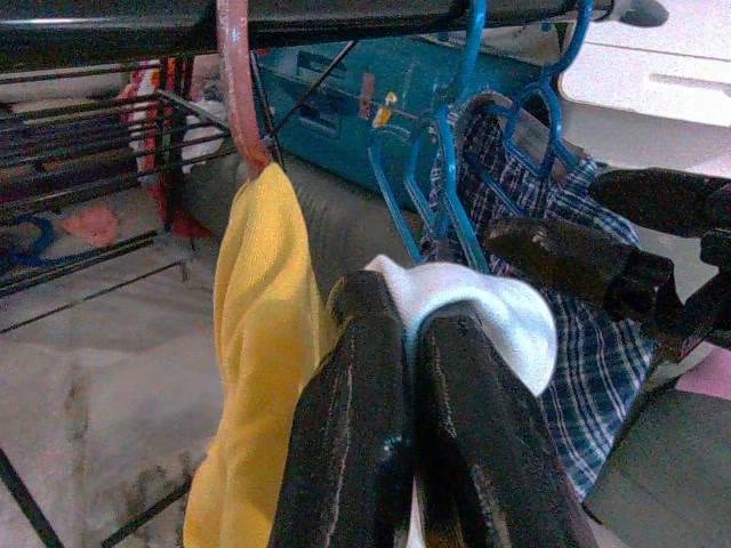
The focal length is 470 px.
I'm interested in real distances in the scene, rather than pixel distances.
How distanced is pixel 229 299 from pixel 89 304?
1.044 metres

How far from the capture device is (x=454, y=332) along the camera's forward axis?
0.073 meters

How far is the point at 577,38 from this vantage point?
0.910 ft

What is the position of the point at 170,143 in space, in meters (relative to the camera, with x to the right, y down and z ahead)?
(-0.392, -0.262, 0.918)

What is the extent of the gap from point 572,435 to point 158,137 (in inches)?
36.83

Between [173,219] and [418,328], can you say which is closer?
[418,328]

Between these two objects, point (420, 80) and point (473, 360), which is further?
point (420, 80)

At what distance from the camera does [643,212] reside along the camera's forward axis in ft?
0.701

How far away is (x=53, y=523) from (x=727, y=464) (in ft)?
2.930

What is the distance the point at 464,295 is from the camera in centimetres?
8.8

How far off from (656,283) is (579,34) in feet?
0.608

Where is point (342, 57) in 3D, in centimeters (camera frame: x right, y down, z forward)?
(-3.6, -32.3, 68.3)

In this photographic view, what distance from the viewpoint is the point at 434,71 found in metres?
0.631

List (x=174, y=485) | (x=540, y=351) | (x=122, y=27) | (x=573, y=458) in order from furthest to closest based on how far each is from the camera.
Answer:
(x=174, y=485)
(x=573, y=458)
(x=122, y=27)
(x=540, y=351)

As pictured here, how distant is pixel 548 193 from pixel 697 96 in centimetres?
44.9

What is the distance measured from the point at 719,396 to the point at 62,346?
1.079 meters

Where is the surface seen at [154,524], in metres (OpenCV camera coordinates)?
(-0.320, 0.379, 0.690)

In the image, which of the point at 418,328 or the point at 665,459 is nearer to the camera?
the point at 418,328

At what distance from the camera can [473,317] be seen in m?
0.081

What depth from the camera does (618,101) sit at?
2.042 ft

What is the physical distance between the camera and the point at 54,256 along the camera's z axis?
1.078m

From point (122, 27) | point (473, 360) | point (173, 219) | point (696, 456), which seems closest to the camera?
point (473, 360)

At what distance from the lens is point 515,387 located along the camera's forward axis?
67 mm
